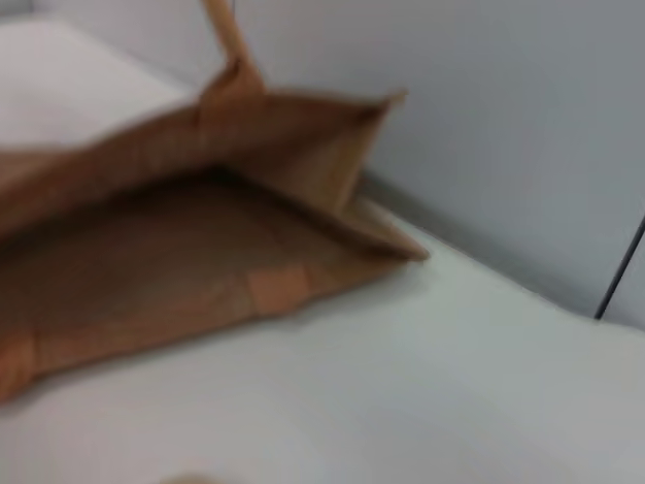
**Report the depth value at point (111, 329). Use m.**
0.354 metres

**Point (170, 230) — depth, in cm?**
43.8 centimetres

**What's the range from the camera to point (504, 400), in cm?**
35.1 centimetres

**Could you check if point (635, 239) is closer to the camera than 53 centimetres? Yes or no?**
yes

